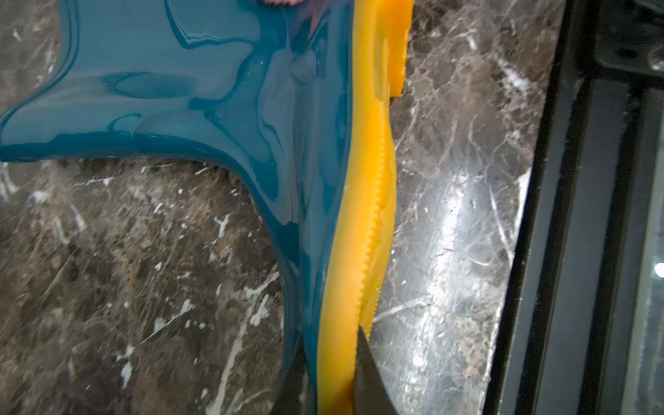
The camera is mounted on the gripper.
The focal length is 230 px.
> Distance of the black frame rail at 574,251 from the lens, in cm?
about 13.6 cm
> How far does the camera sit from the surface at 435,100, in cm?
about 15.9 cm
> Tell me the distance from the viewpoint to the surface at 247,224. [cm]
about 16.1 cm
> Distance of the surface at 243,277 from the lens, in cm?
about 15.6 cm
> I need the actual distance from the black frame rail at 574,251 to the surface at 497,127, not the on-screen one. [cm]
about 8.2 cm
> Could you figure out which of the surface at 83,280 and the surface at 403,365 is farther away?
the surface at 83,280
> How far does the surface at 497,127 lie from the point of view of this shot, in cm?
about 15.2 cm
